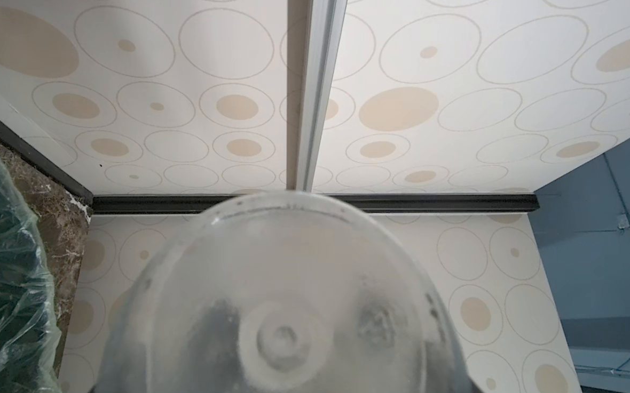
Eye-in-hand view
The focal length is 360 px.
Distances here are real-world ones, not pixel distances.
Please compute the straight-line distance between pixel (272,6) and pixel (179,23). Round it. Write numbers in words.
Ten centimetres.

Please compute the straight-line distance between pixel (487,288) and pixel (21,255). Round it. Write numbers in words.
Eighty-two centimetres.

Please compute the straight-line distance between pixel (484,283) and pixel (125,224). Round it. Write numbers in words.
Seventy-seven centimetres.

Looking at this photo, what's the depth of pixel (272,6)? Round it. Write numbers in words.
Thirty-three centimetres.

